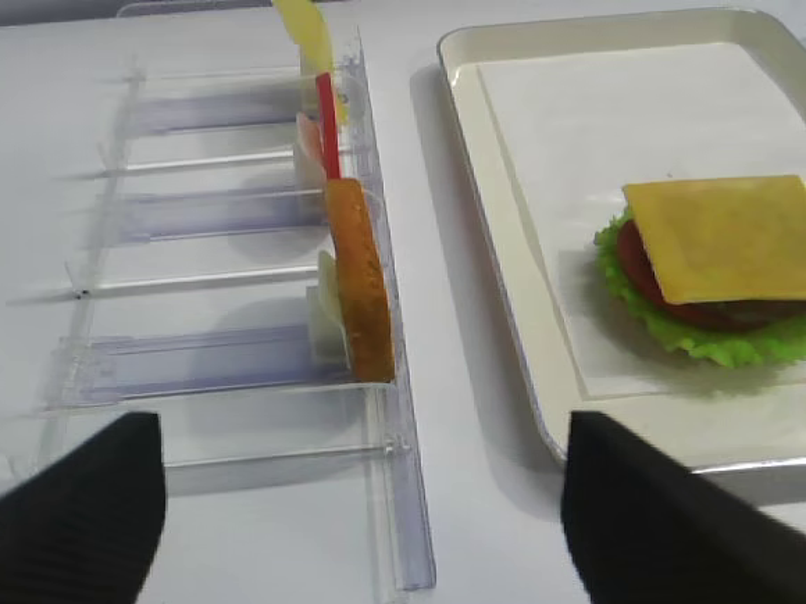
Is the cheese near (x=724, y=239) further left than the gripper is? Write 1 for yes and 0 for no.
0
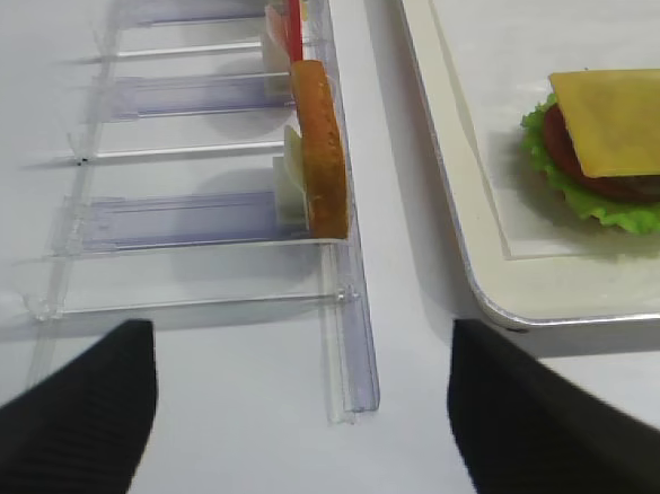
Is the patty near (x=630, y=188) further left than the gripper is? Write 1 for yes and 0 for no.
0
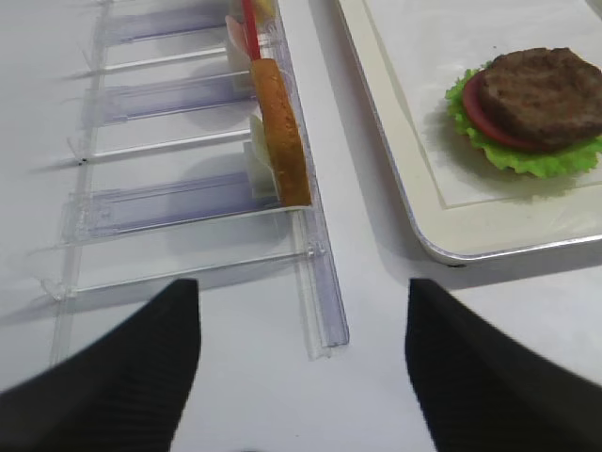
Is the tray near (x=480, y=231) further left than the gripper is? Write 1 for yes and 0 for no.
0
